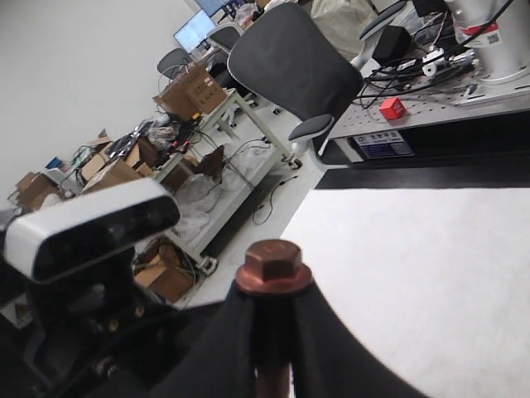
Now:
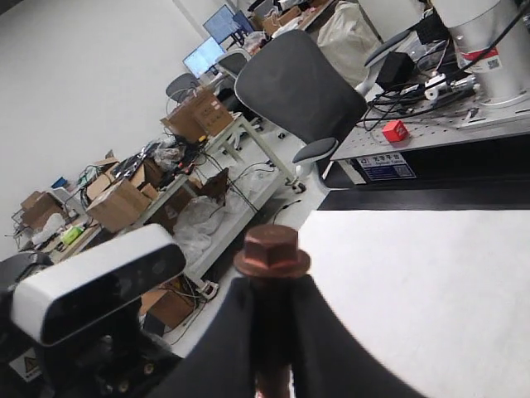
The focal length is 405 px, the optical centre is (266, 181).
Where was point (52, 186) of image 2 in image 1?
[46, 167]
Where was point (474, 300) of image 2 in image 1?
[472, 278]
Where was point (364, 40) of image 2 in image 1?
[359, 10]
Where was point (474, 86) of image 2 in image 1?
[473, 61]
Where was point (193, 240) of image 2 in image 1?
[191, 217]
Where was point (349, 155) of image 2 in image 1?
[345, 133]
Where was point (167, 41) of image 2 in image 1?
[157, 15]
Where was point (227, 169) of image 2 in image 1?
[222, 147]
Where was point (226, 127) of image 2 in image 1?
[220, 104]
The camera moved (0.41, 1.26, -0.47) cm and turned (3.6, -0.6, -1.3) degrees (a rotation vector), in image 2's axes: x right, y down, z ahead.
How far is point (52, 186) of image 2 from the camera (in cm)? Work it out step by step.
Match in image 1: (46, 167)
Lens distortion: small
Without the rotation = (46, 167) rotated by (-3.6, 0.6, 1.3) degrees = (52, 188)
Parallax in y = 188 − 186 = 2 px, too small to triangulate
Depth by eye ≈ 337.9 cm
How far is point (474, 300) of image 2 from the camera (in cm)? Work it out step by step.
Match in image 1: (472, 278)
Lens distortion: small
Without the rotation = (472, 278) rotated by (-3.6, 0.6, 1.3) degrees = (478, 311)
Parallax in y = 311 − 300 = 11 px
Pixels from centre = 311 − 181 = 130 px
Depth = (focal length × move down − pixels from centre × move ahead) / parallax = (405 × 1.26 − 130 × (-0.47)) / 11 = (510.3 − (-61.1)) / 11 = 571.4 / 11 = 51.9 cm
